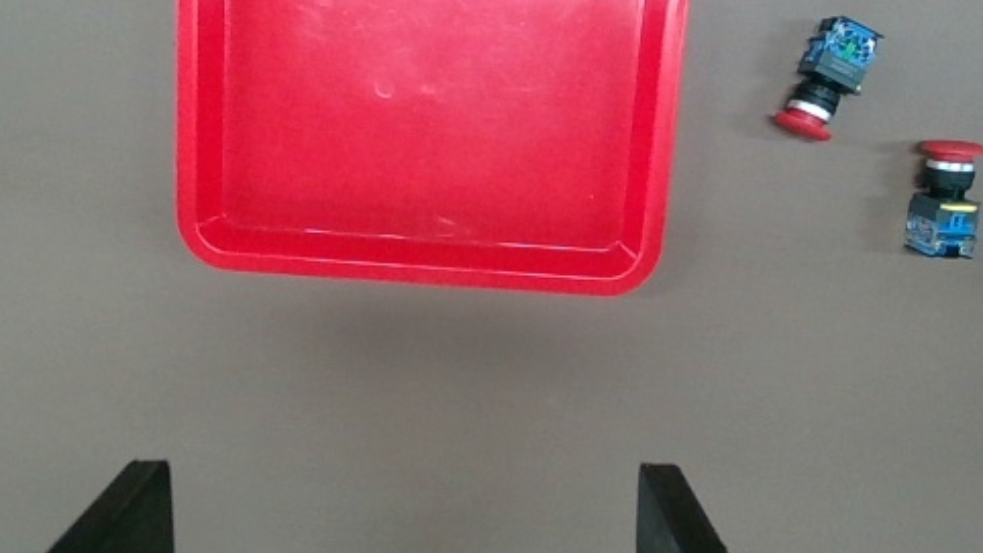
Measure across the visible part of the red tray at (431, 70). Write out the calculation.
Actual size ≈ 32.8 cm
Opposite edges: (177, 65), (676, 98)
Size in pixels = √((676 - 177)² + (98 - 65)²) = 500 px
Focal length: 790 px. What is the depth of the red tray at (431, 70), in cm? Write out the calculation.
Depth = focal length × actual size / size in pixels = 790 × 32.8 / 500 = 51.8 cm
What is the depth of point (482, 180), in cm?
56.0
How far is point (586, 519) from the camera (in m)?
0.60
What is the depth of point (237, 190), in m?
0.56
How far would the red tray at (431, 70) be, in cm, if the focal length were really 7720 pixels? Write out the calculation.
Depth = focal length × actual size / size in pixels = 7720 × 32.8 / 500 = 506.4 cm
